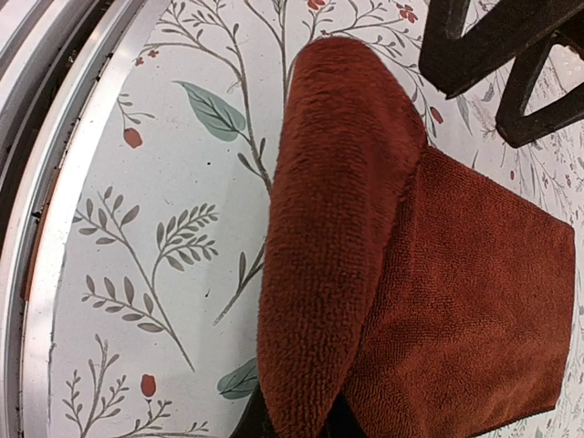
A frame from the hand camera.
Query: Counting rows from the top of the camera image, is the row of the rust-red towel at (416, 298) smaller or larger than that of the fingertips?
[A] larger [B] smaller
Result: B
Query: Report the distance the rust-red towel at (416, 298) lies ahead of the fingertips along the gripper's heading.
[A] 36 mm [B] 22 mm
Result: A
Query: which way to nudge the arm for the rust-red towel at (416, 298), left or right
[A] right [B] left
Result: A
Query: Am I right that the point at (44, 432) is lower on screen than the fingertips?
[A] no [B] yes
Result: B
